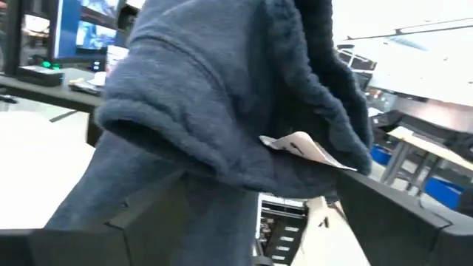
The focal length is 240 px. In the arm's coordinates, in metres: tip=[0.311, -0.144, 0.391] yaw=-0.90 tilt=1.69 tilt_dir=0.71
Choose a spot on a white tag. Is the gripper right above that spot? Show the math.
White tag: at (298, 145)
Spot straight below the gripper: (260, 177)
Offset right in the image ~ 0.011 m
Offset up in the image ~ 0.001 m
Image right, in the arm's axes = (cos(yaw), sin(yaw)) = (cos(-0.90), sin(-0.90)) = (0.622, -0.783)
Image up, in the arm's axes = (-sin(yaw), cos(yaw)) = (0.783, 0.622)
Move = offset right * image right + offset up * image up = 0.011 * (0.622, -0.783) + 0.001 * (0.783, 0.622) = (0.008, -0.008) m
Target = tip + move = (0.311, -0.144) + (0.008, -0.008) = (0.319, -0.152) m
Length of the move = sqrt(0.008**2 + (-0.008)**2) = 0.011 m
Lined up (within 0.02 m)? 0.011 < 0.02, so yes
